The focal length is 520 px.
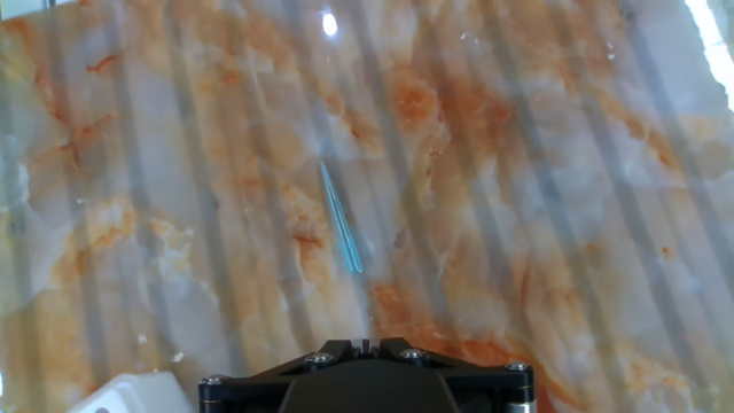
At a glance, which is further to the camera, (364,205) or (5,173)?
(5,173)

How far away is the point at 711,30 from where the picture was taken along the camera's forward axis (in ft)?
1.039

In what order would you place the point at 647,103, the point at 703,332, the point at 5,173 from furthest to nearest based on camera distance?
the point at 5,173 → the point at 647,103 → the point at 703,332

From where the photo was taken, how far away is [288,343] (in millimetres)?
300

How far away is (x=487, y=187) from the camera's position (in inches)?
12.14

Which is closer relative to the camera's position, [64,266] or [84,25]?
[64,266]

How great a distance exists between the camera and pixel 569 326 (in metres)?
0.289

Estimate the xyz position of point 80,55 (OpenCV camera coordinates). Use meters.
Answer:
(-0.194, -0.106, 0.347)

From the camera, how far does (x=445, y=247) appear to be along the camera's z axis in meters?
0.303

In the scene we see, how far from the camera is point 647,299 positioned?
0.289m

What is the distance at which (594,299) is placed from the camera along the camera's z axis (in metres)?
0.291

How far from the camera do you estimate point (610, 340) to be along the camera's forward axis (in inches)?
11.27

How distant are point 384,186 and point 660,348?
0.177m

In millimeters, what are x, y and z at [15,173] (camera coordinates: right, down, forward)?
(-230, -26, 335)

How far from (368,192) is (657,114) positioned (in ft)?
0.584

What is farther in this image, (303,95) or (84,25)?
(84,25)

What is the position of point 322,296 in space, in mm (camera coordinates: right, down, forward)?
(-29, 48, 303)

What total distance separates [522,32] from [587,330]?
184mm

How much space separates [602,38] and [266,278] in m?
0.252

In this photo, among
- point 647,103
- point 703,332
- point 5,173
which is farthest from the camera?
point 5,173

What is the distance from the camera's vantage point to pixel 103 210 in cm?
32.5

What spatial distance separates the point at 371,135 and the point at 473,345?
138 mm

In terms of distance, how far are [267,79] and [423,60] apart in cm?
10.0
